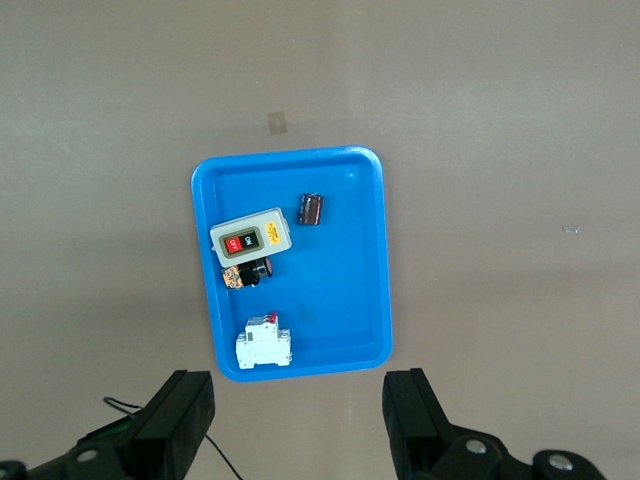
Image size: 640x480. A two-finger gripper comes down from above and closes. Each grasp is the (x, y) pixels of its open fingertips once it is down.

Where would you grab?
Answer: [[293, 205], [327, 211]]

